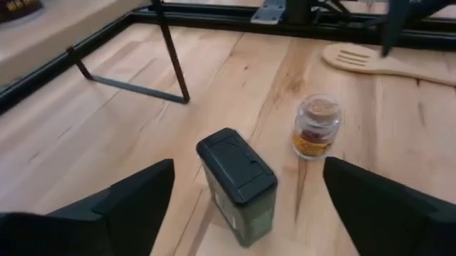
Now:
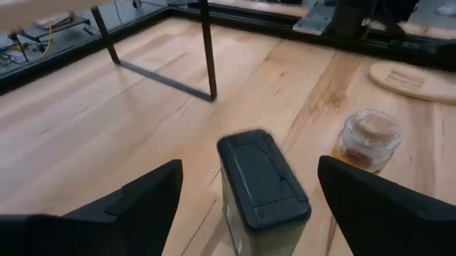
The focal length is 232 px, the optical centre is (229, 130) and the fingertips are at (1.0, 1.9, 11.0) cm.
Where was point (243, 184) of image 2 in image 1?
[224, 173]
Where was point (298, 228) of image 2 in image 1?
[271, 195]
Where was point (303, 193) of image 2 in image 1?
[269, 168]
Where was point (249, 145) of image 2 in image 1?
[221, 142]
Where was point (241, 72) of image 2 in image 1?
[208, 70]
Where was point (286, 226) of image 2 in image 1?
[262, 195]
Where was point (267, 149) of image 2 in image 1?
[236, 143]
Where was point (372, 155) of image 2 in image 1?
[322, 132]
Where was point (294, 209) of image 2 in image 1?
[265, 182]
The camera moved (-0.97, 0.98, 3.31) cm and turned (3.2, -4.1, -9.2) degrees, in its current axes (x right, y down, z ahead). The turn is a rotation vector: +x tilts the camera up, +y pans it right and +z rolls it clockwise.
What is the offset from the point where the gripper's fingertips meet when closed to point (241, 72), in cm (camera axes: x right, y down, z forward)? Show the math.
Same point in image 1: (208, 70)
Lens distortion: small
With the camera's turn undone = (208, 70) rotated by (-3.2, 4.1, 9.2) degrees = (233, 83)
Parallax in y = 83 - 72 = 11 px
Pixels from centre = 83 - 130 = -47 px
Depth = (focal length * move down - pixels from centre * move ahead) / parallax = (232 * 0.98 - (-47) * 3.31) / 11 = (227.36 - (-155.57)) / 11 = 382.93 / 11 = 34.8 cm
Right of the camera = (x - centre x) * depth / focal length = (241 - 229) * 34.8 / 232 = 1.8 cm
Down from the camera = (y - centre y) * depth / focal length = (72 - 130) * 34.8 / 232 = -8.7 cm
From the fingertips = (right, down, depth) - fingertips = (1.8, -8.7, 34.8) - (1.0, 1.9, 11.0) = (0.8, -10.6, 23.8) cm
Between the fingers? no
